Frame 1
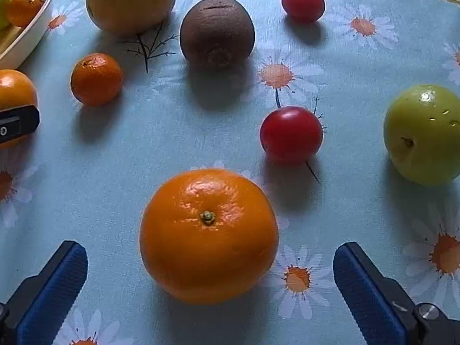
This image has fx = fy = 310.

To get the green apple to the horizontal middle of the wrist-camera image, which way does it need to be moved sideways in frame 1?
Left
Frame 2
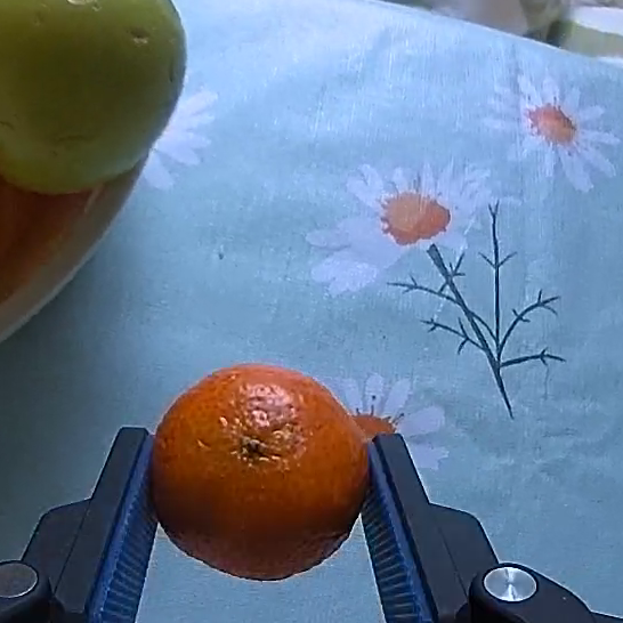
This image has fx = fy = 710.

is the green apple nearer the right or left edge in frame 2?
Left
